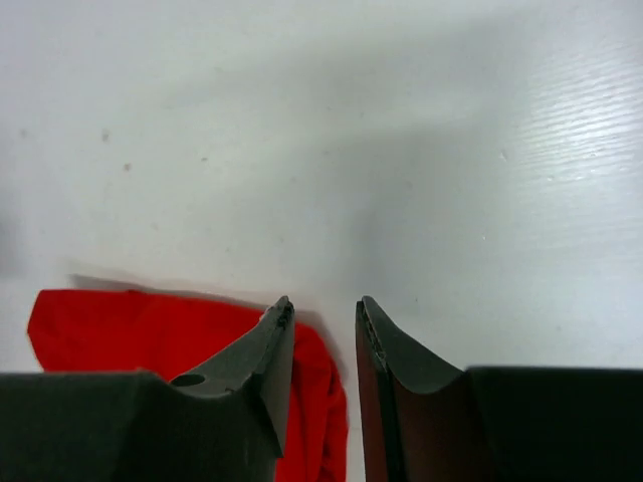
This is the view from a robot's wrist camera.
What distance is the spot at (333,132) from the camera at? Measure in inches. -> ~8.9 inches
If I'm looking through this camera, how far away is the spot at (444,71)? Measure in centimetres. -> ~19.7 centimetres
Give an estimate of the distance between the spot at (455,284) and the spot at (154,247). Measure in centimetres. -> ~22.2 centimetres
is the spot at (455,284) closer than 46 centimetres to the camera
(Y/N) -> Y
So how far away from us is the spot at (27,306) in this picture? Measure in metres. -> ~0.391 metres
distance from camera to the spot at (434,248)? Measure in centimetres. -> ~22.4 centimetres
